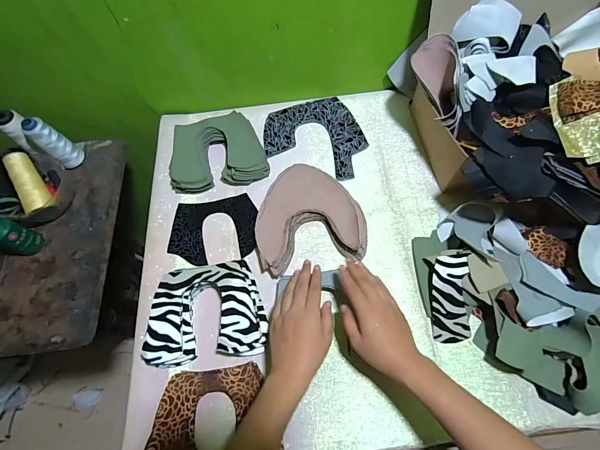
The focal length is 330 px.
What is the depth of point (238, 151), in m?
0.590
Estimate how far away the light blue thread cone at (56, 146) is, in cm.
60.2
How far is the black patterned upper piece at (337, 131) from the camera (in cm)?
64.6
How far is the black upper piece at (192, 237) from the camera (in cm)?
57.6
